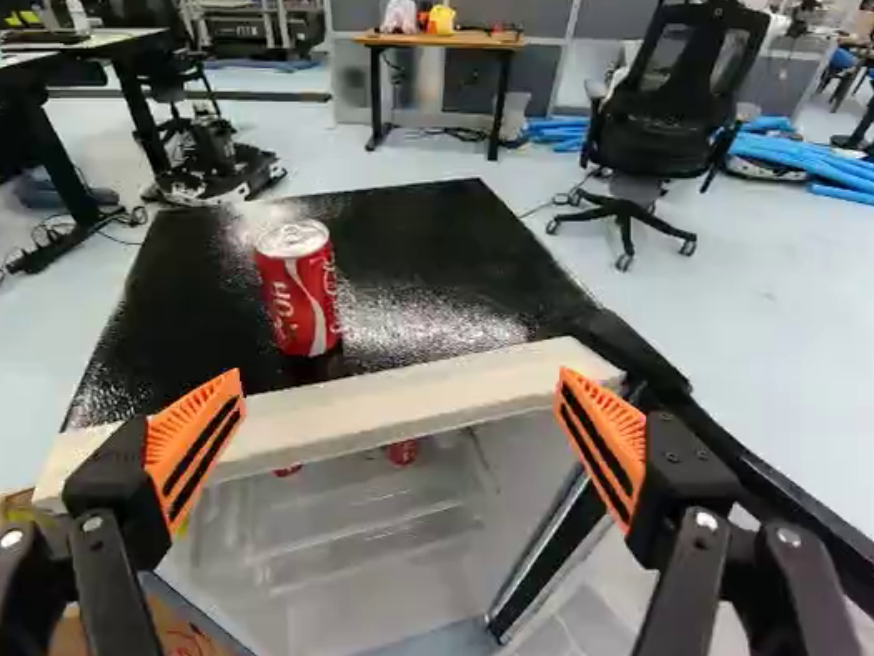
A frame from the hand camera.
Looking at the picture, what's the actual width of the red can at (x=292, y=253) (millimeters)? No need to be exact.
Answer: ~54 mm
What's your best estimate of how long the red can at (x=292, y=253) is (millimeters)? No need to be exact.
Answer: ~111 mm
Let me know the depth of the red can at (x=292, y=253). I need it in millimeters. No need to be exact.
Answer: ~277 mm
